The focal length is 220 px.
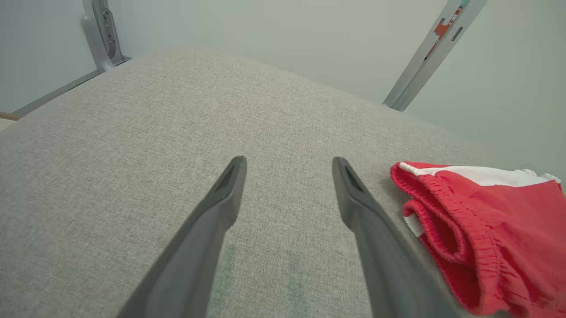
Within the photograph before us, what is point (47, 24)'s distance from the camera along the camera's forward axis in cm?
51.6

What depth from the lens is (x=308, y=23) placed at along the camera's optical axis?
0.599 m

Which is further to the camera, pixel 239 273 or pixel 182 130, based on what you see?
pixel 182 130

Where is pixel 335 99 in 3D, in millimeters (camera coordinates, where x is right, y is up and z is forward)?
(86, 83, 349)

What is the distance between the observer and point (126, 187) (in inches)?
6.74

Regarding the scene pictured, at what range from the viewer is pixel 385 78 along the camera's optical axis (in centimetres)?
64.0

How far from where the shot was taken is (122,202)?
16.3 centimetres

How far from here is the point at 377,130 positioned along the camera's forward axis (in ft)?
1.008

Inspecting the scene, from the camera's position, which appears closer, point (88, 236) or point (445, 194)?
point (88, 236)

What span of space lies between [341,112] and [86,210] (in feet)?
0.991

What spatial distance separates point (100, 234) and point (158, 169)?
0.063 meters

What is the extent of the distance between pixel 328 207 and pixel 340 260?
0.046 metres

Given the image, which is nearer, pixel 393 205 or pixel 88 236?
pixel 88 236

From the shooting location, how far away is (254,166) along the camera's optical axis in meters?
0.210

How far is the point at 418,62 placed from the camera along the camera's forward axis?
59.1cm

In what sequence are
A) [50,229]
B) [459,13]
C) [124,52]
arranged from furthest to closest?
1. [124,52]
2. [459,13]
3. [50,229]

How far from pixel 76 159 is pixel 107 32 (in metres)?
0.854

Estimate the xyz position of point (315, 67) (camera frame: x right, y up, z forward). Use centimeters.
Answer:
(10.4, 26.0, 67.3)

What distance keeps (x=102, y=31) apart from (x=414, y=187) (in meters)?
1.027

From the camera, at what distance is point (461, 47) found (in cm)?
54.0

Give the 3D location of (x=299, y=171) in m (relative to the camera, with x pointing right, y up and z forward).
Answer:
(0.017, -0.021, 0.217)

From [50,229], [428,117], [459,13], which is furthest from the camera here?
[428,117]

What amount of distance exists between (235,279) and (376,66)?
2.168 feet
